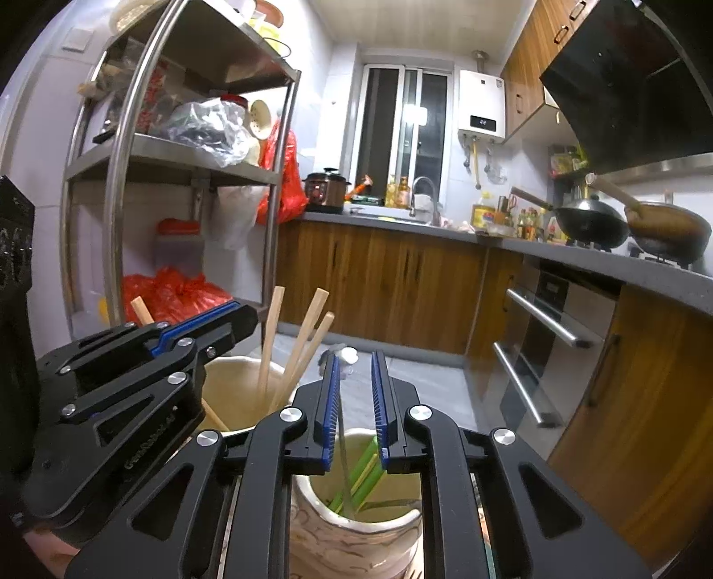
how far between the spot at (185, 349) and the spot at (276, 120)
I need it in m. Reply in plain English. 1.52 m
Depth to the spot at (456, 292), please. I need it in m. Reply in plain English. Roughly 1.45 m from the viewpoint.
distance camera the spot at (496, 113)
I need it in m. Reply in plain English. 1.45 m.
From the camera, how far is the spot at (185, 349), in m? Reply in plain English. About 0.09 m from the camera.
